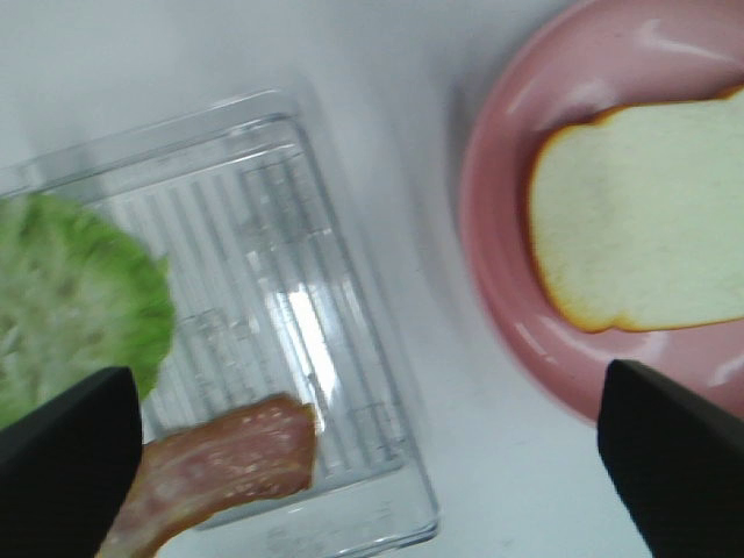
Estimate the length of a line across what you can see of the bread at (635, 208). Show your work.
Actual size ≈ 9.9 cm
Endpoints: (635, 106), (635, 330)
Apparent size = 330 - 106 = 224 px
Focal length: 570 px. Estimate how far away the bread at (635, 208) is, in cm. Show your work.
Depth = focal length × actual size / apparent size = 570 × 9.9 / 224 = 25.2 cm
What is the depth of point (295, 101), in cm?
27.0
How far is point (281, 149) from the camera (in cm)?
27.2
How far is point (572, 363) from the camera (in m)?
0.280
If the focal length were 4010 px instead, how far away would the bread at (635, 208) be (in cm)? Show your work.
Depth = focal length × actual size / apparent size = 4010 × 9.9 / 224 = 177.2 cm
